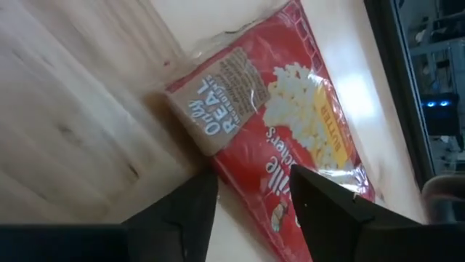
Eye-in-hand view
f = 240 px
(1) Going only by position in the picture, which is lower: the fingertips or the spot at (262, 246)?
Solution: In the picture, the spot at (262, 246) appears lower than the fingertips.
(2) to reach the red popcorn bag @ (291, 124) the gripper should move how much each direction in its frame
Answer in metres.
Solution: Roughly 0.017 m right, 0.021 m up and 0.008 m forward.
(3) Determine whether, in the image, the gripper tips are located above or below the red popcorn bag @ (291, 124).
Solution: In the image, the gripper tips are below the red popcorn bag @ (291, 124).
